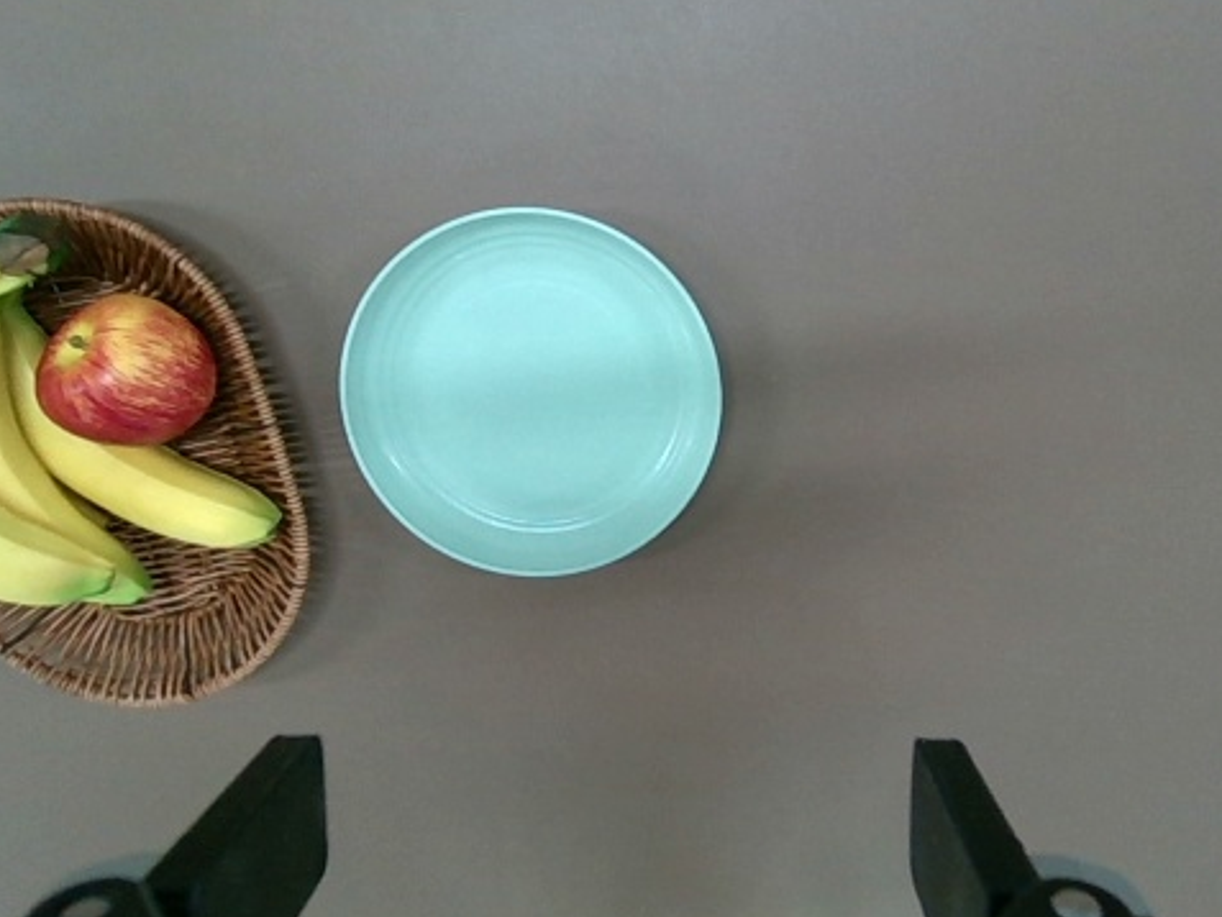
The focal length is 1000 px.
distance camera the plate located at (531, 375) Approximately 21.0 inches.
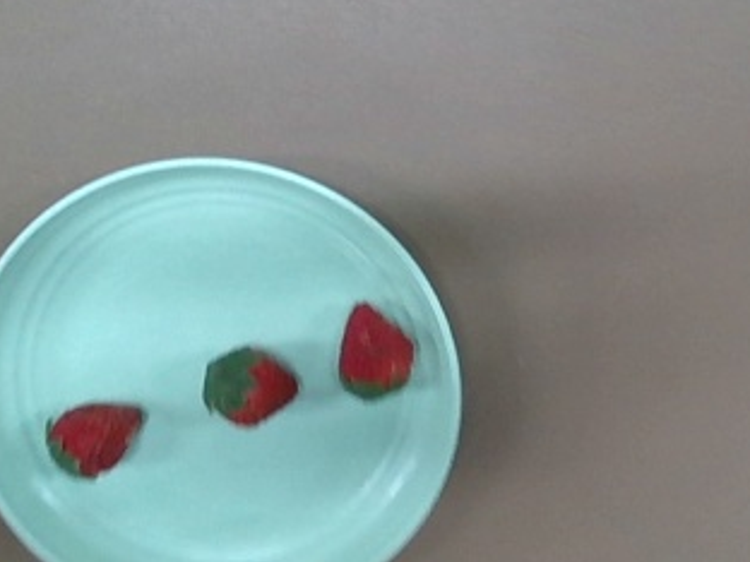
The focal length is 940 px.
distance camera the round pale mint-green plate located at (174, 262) Approximately 14.9 inches.
